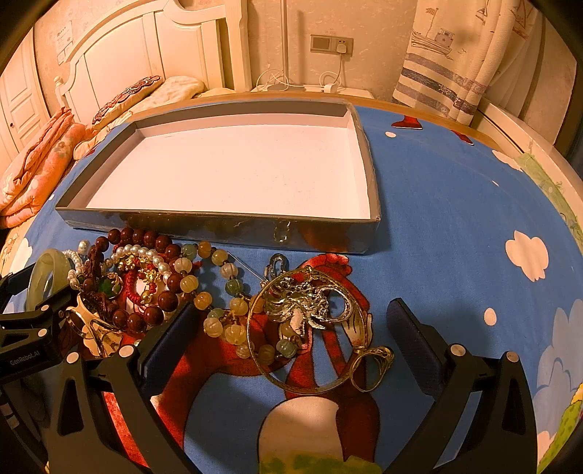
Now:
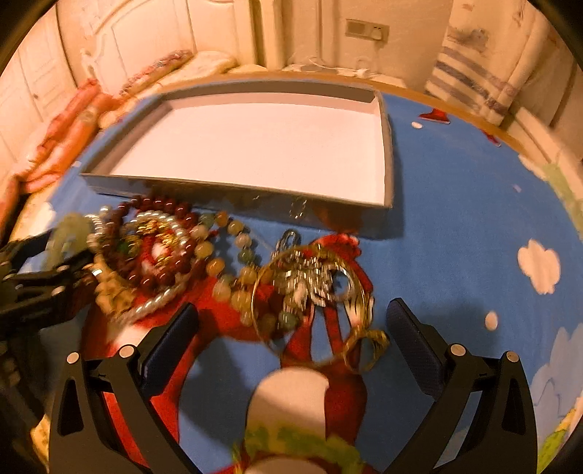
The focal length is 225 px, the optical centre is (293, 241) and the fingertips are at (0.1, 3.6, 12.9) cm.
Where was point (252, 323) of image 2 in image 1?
[250, 355]
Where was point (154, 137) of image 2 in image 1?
[127, 166]
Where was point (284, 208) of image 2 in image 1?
[267, 232]
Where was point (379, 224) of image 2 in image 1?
[367, 238]
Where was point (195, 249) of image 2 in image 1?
[179, 283]
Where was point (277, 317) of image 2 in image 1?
[275, 347]
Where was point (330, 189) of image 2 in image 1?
[312, 209]
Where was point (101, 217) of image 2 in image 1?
[80, 253]
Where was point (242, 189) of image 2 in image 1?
[222, 217]
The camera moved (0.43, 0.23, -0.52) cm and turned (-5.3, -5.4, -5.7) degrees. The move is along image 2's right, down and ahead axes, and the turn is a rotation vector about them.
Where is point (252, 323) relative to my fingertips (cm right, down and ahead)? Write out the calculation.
Match in image 1: (250, 355)
Lens distortion: too large to triangulate
Depth ≈ 10.6 cm
Right of the camera ≈ -2.0 cm
Down from the camera ≈ 4.1 cm
Offset = (right, down, depth) - fingertips = (-2.0, 4.1, 10.6) - (0.1, 3.6, 12.9) = (-2.1, 0.5, -2.3) cm
Between the fingers? maybe
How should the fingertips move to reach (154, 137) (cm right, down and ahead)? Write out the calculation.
Match in image 1: (127, 166)
Lens distortion: too large to triangulate
Depth ≈ 21.3 cm
Right of the camera ≈ -16.8 cm
Down from the camera ≈ -12.6 cm
Offset = (right, down, depth) - fingertips = (-16.8, -12.6, 21.3) - (0.1, 3.6, 12.9) = (-16.9, -16.2, 8.4) cm
Between the fingers? no
